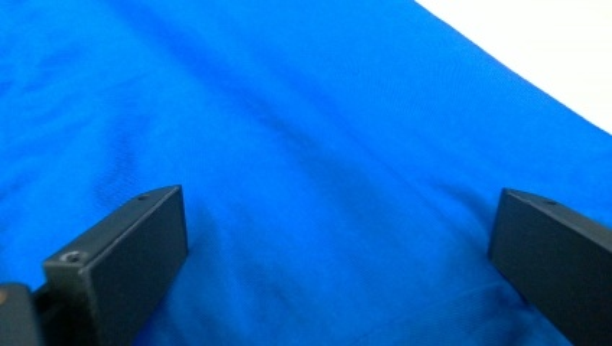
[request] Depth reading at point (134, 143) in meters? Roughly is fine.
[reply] Approx. 0.10 meters
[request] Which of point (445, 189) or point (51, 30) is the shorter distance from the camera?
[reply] Point (445, 189)
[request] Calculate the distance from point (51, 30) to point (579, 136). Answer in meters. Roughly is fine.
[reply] Approx. 0.20 meters
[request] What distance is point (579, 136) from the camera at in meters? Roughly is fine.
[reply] Approx. 0.10 meters
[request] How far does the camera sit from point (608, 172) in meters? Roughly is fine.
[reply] Approx. 0.09 meters
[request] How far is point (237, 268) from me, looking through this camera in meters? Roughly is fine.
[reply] Approx. 0.08 meters
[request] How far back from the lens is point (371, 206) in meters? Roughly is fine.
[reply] Approx. 0.09 meters
